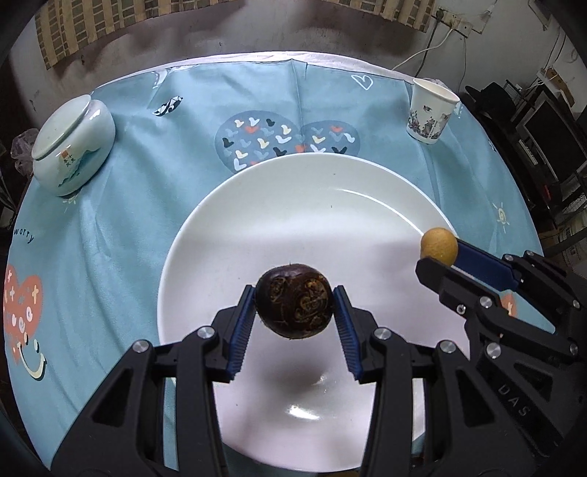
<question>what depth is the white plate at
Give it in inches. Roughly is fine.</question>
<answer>8</answer>
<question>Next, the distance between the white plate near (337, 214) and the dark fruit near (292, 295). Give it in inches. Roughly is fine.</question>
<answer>4</answer>
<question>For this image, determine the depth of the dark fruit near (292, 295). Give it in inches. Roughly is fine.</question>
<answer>4</answer>
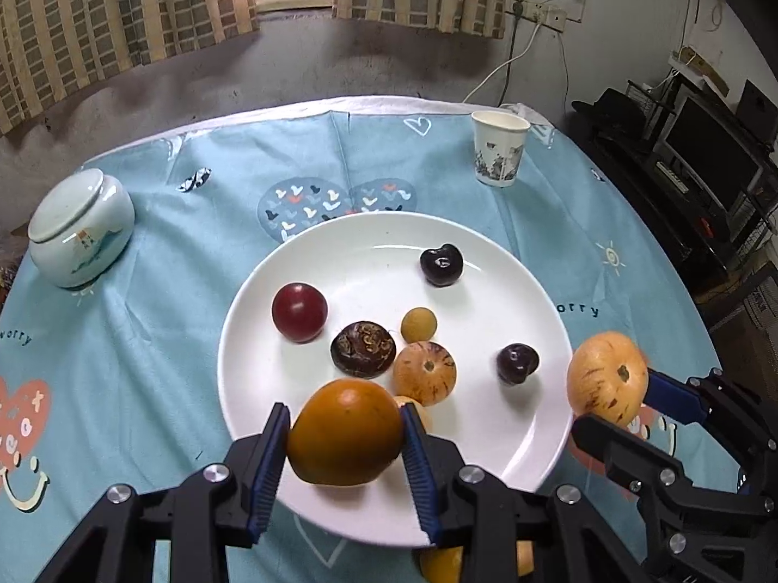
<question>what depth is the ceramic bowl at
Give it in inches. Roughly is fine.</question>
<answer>9</answer>
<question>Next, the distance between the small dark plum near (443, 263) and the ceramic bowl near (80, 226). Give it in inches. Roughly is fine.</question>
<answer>13</answer>
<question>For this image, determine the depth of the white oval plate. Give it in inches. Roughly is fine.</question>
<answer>11</answer>
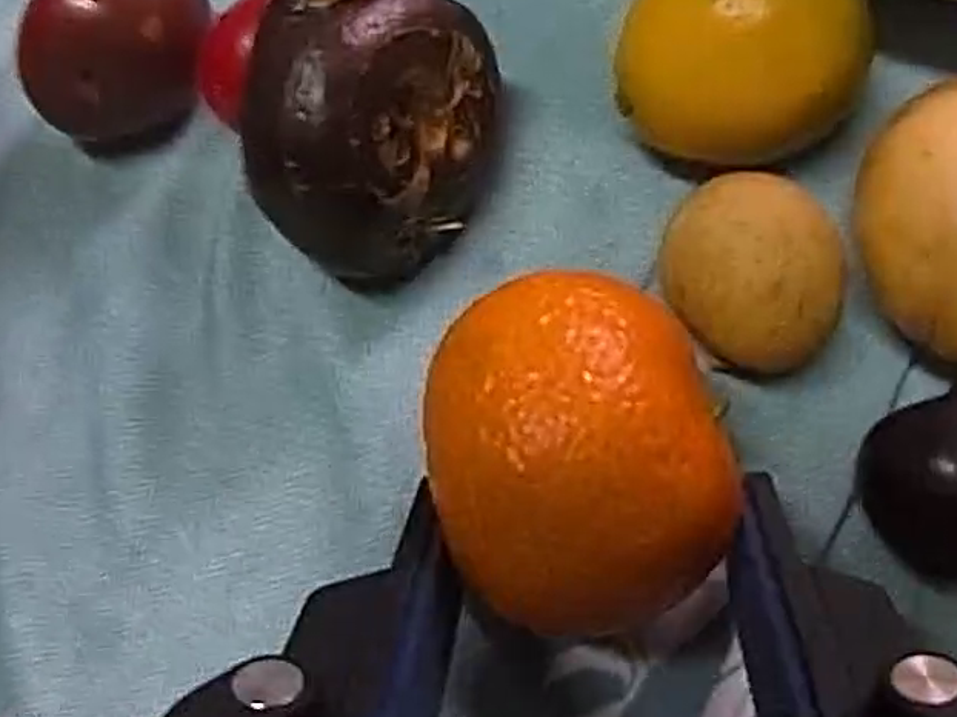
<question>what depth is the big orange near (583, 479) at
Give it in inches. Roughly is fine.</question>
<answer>4</answer>
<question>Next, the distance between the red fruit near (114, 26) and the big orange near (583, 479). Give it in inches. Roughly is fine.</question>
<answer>5</answer>
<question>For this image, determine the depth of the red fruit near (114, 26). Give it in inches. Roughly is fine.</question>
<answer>6</answer>
